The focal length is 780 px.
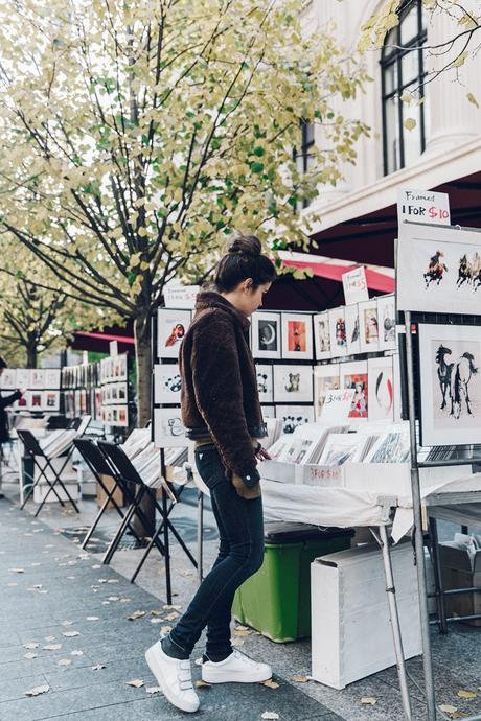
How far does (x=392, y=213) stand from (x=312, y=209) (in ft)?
36.8

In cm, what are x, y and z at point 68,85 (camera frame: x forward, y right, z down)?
(767, -169, -271)

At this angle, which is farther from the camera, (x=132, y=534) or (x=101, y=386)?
(x=101, y=386)

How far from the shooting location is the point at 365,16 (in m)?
15.5

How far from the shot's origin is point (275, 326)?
6.48 metres

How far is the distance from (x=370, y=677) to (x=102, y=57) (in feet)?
21.1

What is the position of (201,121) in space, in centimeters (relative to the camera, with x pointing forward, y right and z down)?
(751, -38, -230)

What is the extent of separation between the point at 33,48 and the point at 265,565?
554cm

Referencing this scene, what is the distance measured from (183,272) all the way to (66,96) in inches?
85.6

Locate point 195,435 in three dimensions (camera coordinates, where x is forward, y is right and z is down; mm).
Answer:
(3641, -212, 349)

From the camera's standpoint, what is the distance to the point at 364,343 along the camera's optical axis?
5.91 metres

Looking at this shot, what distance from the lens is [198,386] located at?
139 inches

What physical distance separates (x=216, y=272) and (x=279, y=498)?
129 cm

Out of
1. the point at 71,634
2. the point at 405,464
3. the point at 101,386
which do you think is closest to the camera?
the point at 405,464

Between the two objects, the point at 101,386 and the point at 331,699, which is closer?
the point at 331,699

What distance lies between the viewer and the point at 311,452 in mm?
4387

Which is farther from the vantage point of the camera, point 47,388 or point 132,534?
point 47,388

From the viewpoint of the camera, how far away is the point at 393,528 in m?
3.39

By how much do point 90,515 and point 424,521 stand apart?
7.12 metres

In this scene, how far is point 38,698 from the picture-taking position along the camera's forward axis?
378 centimetres

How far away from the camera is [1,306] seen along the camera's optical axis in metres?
16.2

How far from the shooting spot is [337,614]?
3.79m

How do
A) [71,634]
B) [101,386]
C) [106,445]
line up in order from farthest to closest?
1. [101,386]
2. [106,445]
3. [71,634]
